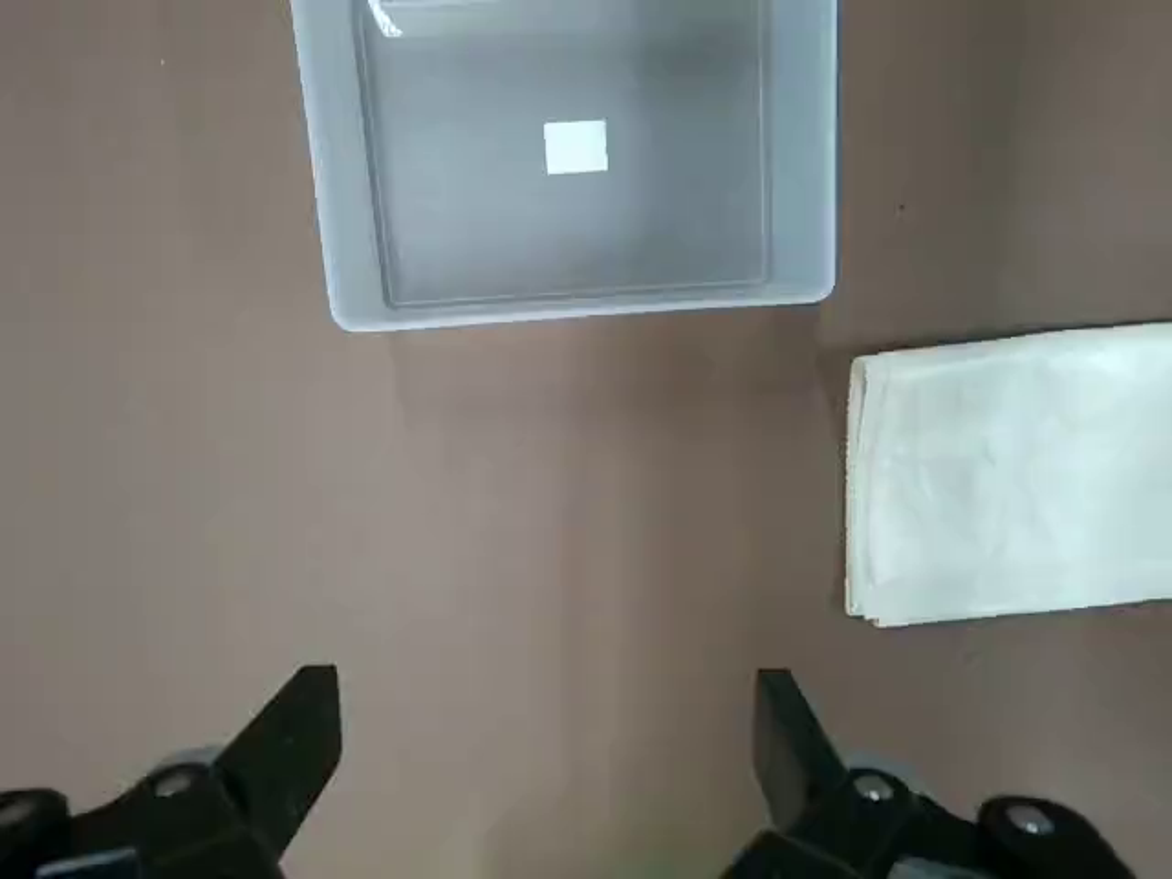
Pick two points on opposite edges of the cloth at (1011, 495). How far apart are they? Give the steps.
Real size ≈ 23.4 cm
Endpoints: (997, 341), (1022, 611)
Size in the image = √((1022 − 997)² + (611 − 341)²) = 271 px
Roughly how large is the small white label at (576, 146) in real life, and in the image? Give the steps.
Real size ≈ 4.4 cm
Endpoints: (547, 149), (605, 145)
Size in the image = √((605 − 547)² + (149 − 145)²) = 58 px
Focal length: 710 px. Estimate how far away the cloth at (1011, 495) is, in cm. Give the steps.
Distance = focal length × real size ÷ size in the image = 710 × 23.4 ÷ 271 = 61.3 cm
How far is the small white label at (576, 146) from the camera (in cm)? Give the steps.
Distance = focal length × real size ÷ size in the image = 710 × 4.4 ÷ 58 = 53.9 cm
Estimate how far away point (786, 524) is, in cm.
59.8
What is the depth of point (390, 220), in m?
0.533
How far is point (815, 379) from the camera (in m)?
0.574
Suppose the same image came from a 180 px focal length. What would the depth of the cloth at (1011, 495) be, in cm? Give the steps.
Distance = focal length × real size ÷ size in the image = 180 × 23.4 ÷ 271 = 15.5 cm
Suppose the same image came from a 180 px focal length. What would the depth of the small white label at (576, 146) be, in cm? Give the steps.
Distance = focal length × real size ÷ size in the image = 180 × 4.4 ÷ 58 = 13.7 cm
